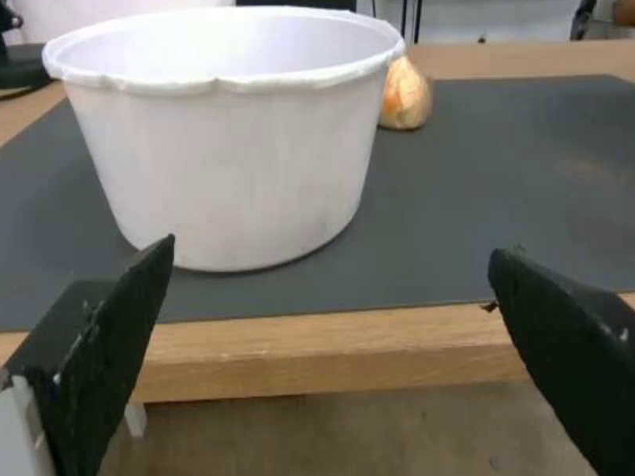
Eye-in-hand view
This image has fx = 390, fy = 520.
<question>So is the surface at (532,414) further from the camera than 200 cm, would you say?</question>
<answer>no</answer>
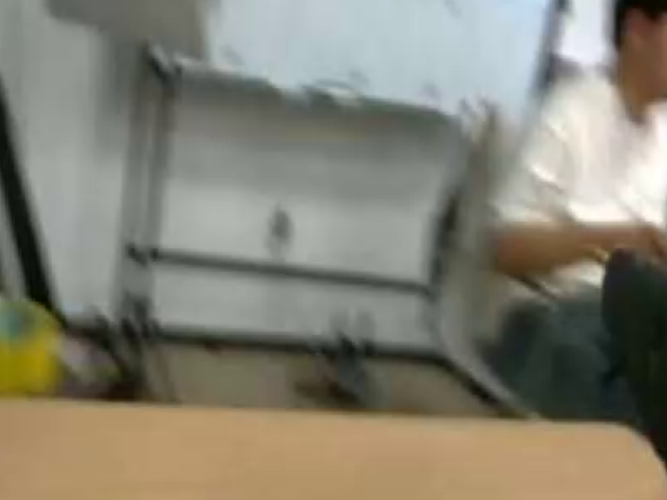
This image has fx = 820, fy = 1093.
<question>So is the surface at (59,105) further from the camera than 200 cm, would you say?</question>
<answer>yes</answer>
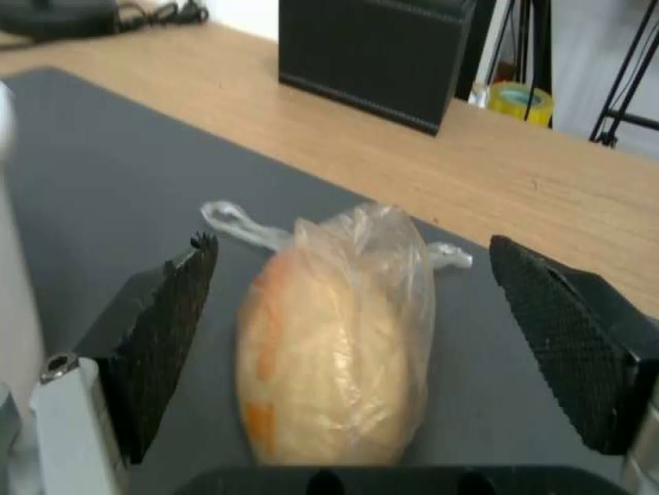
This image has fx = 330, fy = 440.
<question>So is the surface at (296,402) further from the camera than 30 cm, would you say?</question>
<answer>no</answer>
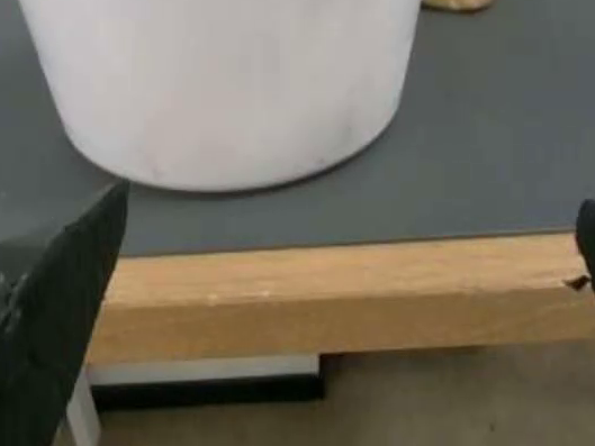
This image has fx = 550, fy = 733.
<question>So is the surface at (358,415) further from the camera than 60 cm, would you say?</question>
<answer>yes</answer>
